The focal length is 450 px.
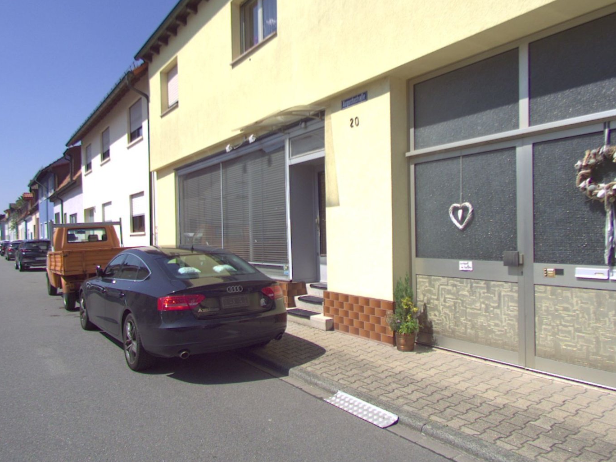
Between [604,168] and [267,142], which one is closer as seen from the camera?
[604,168]

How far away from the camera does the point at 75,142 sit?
20751mm

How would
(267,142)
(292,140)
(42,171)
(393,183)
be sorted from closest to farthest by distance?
1. (393,183)
2. (292,140)
3. (267,142)
4. (42,171)

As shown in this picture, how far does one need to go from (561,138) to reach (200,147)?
737cm

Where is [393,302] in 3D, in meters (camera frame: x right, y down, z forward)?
(1.04, 0.86, 5.66)

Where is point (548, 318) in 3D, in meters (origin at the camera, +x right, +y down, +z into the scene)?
(2.30, 0.82, 4.54)

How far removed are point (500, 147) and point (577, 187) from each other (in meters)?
0.84

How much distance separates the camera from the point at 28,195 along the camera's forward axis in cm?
5100

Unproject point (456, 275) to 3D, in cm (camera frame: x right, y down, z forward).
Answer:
(171, 50, 536)

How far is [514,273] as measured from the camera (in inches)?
188

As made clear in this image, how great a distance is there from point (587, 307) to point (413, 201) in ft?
7.26

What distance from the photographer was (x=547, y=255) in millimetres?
4555

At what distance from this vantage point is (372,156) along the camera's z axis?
5.94 metres

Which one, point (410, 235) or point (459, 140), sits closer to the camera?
point (459, 140)

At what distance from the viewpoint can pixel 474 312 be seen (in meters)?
5.13

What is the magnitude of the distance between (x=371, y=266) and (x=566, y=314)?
2.26m

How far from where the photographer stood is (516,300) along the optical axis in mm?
4787

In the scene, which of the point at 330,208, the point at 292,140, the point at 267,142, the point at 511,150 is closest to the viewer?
the point at 511,150

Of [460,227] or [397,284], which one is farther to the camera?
[397,284]

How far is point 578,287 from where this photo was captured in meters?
4.34

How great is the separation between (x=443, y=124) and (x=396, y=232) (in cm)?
148

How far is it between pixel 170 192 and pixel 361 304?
300 inches

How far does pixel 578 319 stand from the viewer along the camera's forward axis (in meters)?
4.32
